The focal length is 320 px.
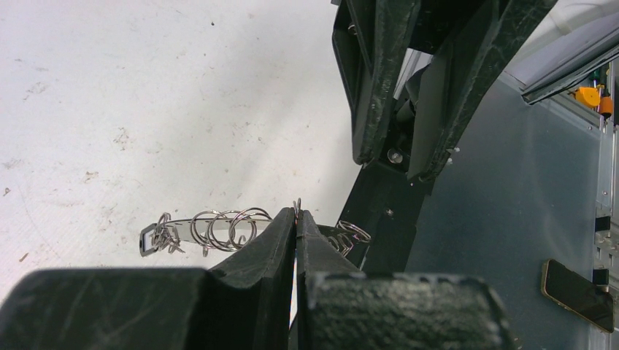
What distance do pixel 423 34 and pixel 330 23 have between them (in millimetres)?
553

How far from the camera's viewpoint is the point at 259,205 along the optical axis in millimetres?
489

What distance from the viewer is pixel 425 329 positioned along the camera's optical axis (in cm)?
3.0

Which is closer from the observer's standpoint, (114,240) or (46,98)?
(114,240)

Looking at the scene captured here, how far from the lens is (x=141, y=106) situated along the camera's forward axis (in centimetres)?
49.3

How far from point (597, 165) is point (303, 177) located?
710mm

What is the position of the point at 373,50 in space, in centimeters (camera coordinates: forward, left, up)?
(13.1, -2.7, 5.4)

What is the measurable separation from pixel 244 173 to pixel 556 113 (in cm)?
75.4

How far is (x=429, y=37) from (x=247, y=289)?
0.536ft

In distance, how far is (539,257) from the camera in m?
0.593

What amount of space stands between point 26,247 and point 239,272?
1.546 ft

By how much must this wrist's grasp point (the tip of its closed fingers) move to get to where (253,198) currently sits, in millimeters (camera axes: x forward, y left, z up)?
(341, 79, -13)

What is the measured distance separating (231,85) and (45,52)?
0.283 meters

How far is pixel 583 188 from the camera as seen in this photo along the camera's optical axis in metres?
0.687

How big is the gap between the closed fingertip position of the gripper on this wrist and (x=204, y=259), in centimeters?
34.0

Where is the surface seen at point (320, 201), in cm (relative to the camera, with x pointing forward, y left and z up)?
(51.8, -2.1, -3.7)

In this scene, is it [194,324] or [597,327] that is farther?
[597,327]

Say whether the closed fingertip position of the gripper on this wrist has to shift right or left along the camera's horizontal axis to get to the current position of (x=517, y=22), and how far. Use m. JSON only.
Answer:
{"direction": "right", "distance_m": 0.081}

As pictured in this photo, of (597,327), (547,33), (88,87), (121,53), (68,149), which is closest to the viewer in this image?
(547,33)

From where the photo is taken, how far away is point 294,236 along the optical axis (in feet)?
0.415

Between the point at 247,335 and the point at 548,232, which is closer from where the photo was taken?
the point at 247,335

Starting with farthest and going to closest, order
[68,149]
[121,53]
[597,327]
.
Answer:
[597,327] → [121,53] → [68,149]

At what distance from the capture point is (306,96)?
0.579 metres

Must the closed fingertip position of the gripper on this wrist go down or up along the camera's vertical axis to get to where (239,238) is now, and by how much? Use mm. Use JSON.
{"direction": "down", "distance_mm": 72}

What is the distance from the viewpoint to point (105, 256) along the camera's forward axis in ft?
1.358

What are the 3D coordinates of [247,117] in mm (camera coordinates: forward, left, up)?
(535, 101, 105)

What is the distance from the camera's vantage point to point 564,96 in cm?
77.5
